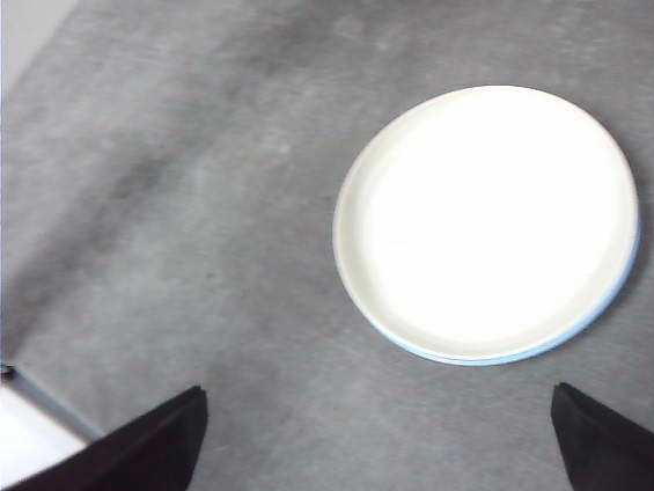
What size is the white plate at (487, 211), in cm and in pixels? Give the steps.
Actual span ≈ 21.0 cm
Edge pixels: (335, 255), (635, 195)
Span in the image = √((635 − 335)² + (255 − 195)²) = 306 px
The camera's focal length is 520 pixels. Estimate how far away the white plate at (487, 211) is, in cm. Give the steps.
Depth = focal length × actual span ÷ span in the image = 520 × 21.0 ÷ 306 = 35.7 cm
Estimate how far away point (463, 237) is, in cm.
38.6
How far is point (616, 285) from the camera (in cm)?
31.9
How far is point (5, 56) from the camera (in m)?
0.707
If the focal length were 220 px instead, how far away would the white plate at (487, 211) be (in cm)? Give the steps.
Depth = focal length × actual span ÷ span in the image = 220 × 21.0 ÷ 306 = 15.1 cm
